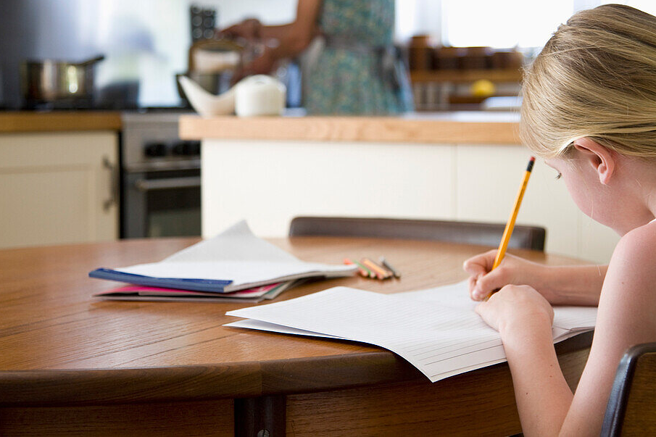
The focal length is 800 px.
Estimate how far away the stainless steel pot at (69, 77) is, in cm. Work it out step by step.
Edges: (22, 65), (105, 58)
Actual span across the line of sight: about 32.9 cm
Span in pixels = sqrt((105 - 22)^2 + (65 - 58)^2) = 83 px
Distance = focal length * actual span / span in pixels = 800 * 32.9 / 83 = 317.1 cm
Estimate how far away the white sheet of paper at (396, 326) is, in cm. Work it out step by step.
Edges: (228, 324), (596, 310)
Actual span across the line of sight: about 37.2 cm
Span in pixels = sqrt((596 - 228)^2 + (324 - 310)^2) = 368 px
Distance = focal length * actual span / span in pixels = 800 * 37.2 / 368 = 80.9 cm
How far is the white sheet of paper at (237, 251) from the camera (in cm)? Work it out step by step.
Edges: (119, 269), (355, 271)
Actual span across the line of sight: about 32.3 cm
Span in pixels = sqrt((355 - 119)^2 + (271 - 269)^2) = 236 px
Distance = focal length * actual span / span in pixels = 800 * 32.3 / 236 = 109.5 cm
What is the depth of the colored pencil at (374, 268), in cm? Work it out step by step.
Edges: (362, 259), (389, 278)
Actual span across the line of sight: about 4.5 cm
Span in pixels = sqrt((389 - 362)^2 + (278 - 259)^2) = 33 px
Distance = focal length * actual span / span in pixels = 800 * 4.5 / 33 = 109.1 cm
